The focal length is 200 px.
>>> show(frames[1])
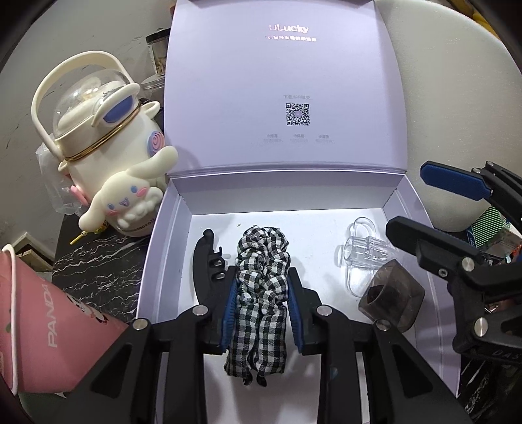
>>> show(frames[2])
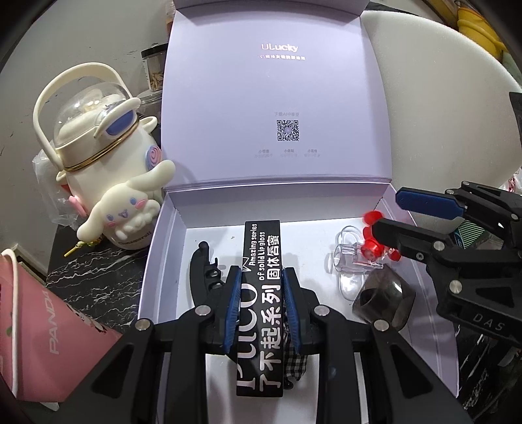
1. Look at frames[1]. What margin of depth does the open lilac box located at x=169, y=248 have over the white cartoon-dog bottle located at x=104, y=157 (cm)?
4.3 centimetres
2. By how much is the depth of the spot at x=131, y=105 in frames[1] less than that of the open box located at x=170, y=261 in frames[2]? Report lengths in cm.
5.6 centimetres
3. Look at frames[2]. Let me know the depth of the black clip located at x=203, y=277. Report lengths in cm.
15.5 centimetres
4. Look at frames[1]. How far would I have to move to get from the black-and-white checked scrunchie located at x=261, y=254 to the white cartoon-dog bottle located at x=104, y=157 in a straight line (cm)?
12.8 centimetres
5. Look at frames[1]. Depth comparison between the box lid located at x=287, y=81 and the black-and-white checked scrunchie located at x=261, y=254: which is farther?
The box lid
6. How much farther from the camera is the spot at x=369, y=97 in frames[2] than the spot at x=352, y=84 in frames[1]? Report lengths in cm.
2.1 centimetres
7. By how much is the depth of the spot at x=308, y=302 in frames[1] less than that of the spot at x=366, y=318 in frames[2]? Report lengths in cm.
5.2 centimetres
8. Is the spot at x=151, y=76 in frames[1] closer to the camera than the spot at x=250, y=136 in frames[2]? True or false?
False
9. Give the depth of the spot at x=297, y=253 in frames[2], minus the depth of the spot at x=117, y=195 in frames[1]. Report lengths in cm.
7.1 centimetres
